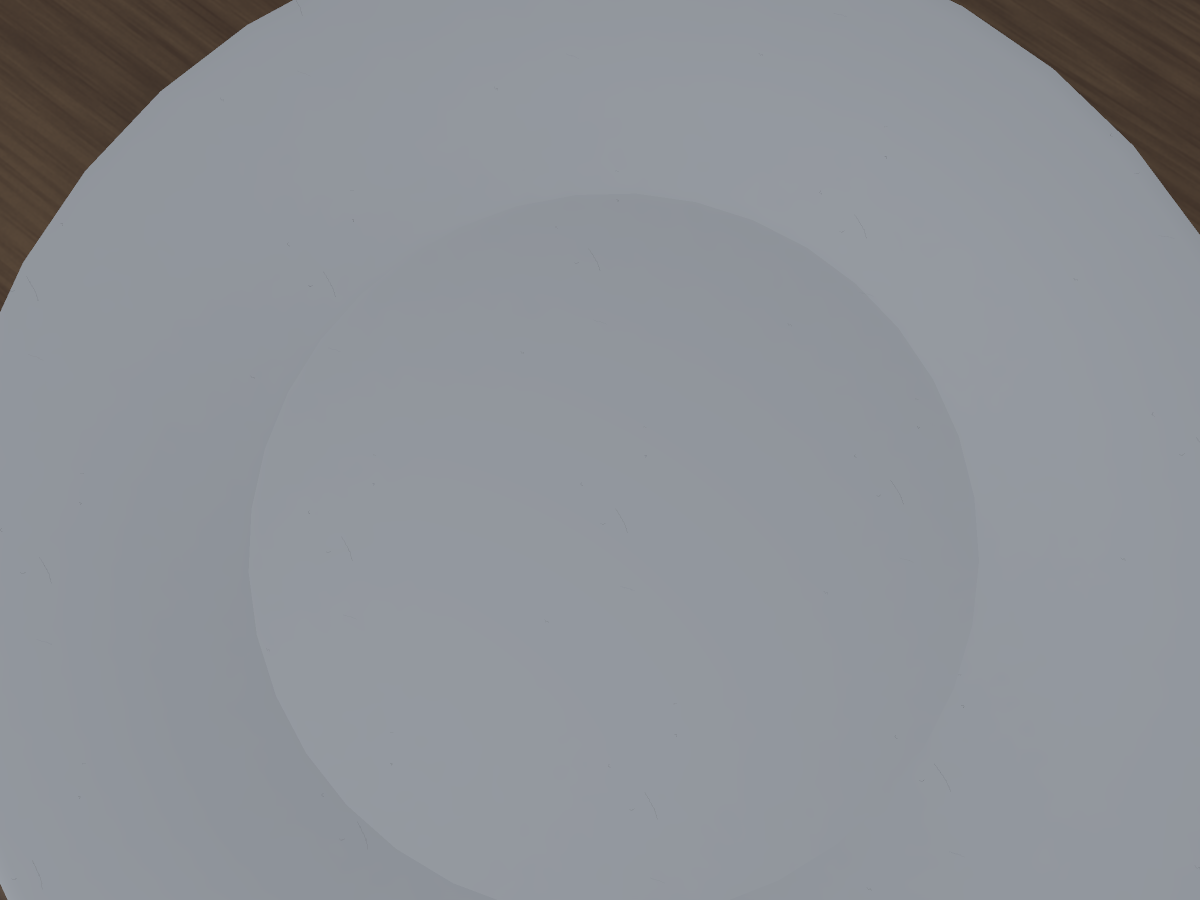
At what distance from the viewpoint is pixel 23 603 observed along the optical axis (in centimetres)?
21.8

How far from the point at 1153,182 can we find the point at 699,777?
0.133 metres

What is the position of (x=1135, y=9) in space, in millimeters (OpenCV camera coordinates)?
(108, -89, 253)

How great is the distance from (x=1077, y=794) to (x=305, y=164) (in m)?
0.179

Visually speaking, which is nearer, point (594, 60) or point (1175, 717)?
point (1175, 717)

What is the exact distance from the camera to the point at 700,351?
237 mm

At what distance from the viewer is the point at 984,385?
0.231m

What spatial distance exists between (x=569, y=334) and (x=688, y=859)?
98 millimetres

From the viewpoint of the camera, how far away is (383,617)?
228mm

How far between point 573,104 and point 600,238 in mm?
26

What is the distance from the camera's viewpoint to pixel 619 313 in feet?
0.783

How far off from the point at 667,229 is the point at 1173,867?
141 mm

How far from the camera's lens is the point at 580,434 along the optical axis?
0.234 meters

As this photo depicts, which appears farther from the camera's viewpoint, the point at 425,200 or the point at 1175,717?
the point at 425,200

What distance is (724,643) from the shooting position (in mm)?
226

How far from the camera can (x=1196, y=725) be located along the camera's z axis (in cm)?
20.8

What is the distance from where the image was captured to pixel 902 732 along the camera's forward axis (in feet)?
0.727

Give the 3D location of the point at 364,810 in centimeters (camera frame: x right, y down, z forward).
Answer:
(-4.2, 6.4, 22.1)

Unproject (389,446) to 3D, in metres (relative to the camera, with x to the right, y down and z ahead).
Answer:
(-0.039, -0.001, 0.235)

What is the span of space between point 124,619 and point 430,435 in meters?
0.063
